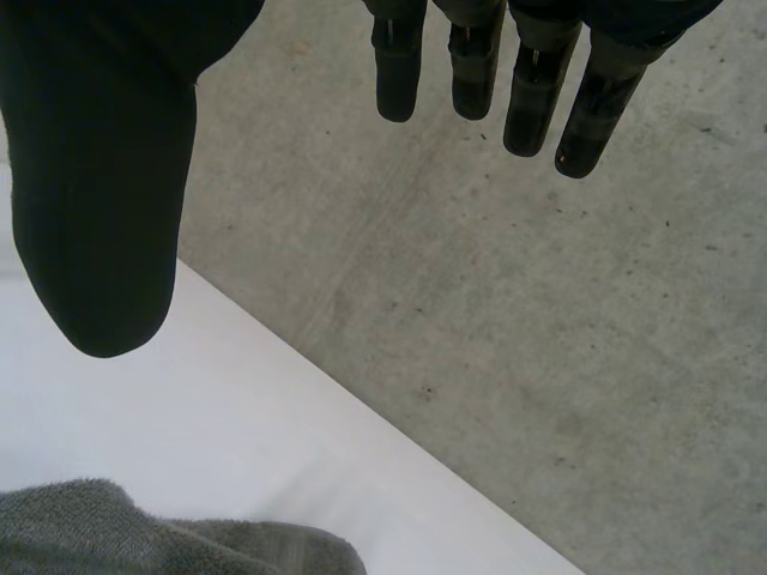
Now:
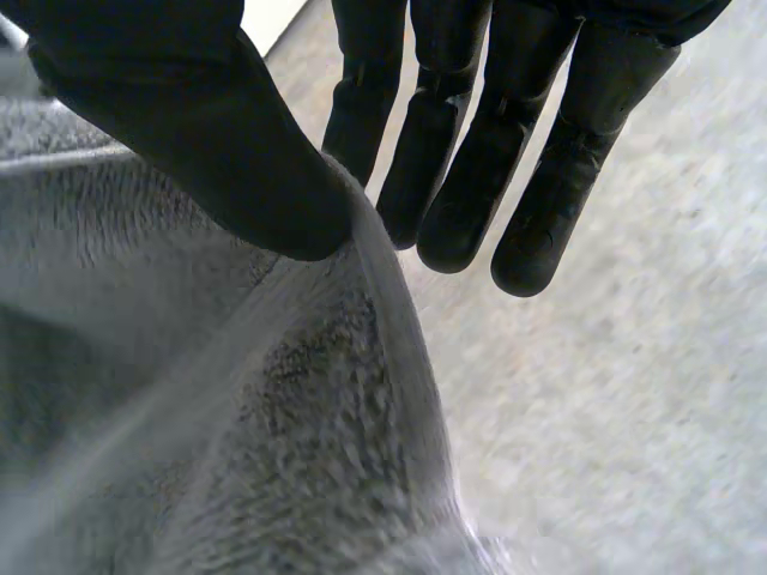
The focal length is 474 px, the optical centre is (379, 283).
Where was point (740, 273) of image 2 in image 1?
[665, 125]
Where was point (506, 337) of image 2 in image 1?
[462, 227]
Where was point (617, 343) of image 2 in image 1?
[565, 212]
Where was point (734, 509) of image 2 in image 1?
[679, 337]
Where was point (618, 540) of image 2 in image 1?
[588, 387]
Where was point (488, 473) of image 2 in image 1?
[466, 356]
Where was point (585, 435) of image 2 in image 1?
[547, 302]
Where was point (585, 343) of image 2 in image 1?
[536, 218]
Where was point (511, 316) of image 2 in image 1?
[463, 206]
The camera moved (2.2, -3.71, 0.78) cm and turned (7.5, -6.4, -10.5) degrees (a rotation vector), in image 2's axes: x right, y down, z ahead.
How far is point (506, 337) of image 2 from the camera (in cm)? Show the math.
In image 1: (462, 227)
Lens distortion: small
Without the rotation = (462, 227) rotated by (-7.5, 6.4, 10.5) degrees = (521, 310)
Shift in y = 310 − 337 = -27 px
Pixels from centre = 310 − 283 = 27 px
Depth = (focal length × move down − pixels from centre × move ahead) ÷ shift = (474 × (-3.71) − 27 × 0.78) ÷ (-27) = (-1758.54 − 21.06) ÷ (-27) = -1779.6 ÷ (-27) = 65.9 cm
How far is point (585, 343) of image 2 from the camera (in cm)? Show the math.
In image 1: (536, 218)
Lens distortion: small
Without the rotation = (536, 218) rotated by (-7.5, 6.4, 10.5) degrees = (600, 314)
Shift in y = 314 − 343 = -29 px
Pixels from centre = 314 − 283 = 31 px
Depth = (focal length × move down − pixels from centre × move ahead) ÷ shift = (474 × (-3.71) − 31 × 0.78) ÷ (-29) = (-1758.54 − 24.18) ÷ (-29) = -1782.72 ÷ (-29) = 61.5 cm
